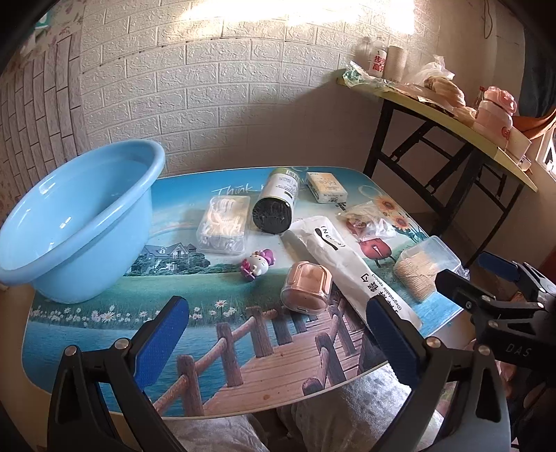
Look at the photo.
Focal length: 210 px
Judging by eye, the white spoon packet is 198 mm from the camera.
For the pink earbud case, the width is 38 mm.
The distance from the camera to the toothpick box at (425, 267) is 212 mm.
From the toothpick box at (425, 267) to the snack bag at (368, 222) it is 99 mm.
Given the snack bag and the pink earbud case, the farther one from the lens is the snack bag.
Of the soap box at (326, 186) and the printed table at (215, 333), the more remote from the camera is the soap box.
